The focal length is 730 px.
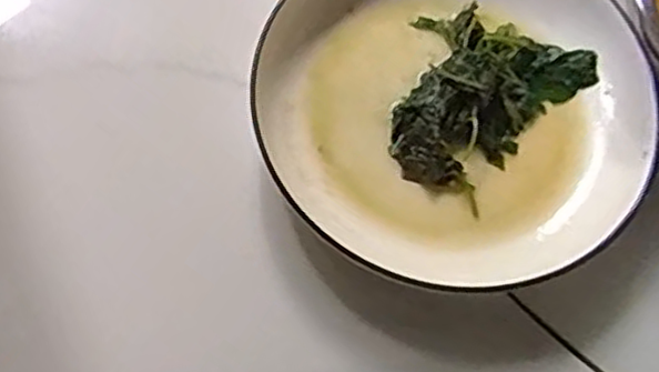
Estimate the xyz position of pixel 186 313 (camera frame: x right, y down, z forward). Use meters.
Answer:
(-0.077, 0.068, 0.383)

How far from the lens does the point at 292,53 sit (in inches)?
16.36

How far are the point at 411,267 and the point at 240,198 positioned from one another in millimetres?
101

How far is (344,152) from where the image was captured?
1.331 ft

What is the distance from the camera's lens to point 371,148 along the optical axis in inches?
16.12

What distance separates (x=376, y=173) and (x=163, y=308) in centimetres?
13.5

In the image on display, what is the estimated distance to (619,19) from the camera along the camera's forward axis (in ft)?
1.405

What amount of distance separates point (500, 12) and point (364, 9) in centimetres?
7.6

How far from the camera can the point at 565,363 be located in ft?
1.310

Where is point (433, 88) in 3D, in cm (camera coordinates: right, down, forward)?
(5.2, -5.1, 40.8)

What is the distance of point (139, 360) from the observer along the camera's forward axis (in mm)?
370

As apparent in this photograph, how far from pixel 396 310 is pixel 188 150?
0.143 m

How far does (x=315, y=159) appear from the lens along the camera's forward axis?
40.0cm

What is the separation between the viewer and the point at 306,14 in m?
0.419

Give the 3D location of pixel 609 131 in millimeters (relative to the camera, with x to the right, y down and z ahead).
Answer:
(144, -28, 420)

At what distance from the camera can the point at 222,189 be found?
40.1 cm

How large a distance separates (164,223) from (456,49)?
7.23 inches
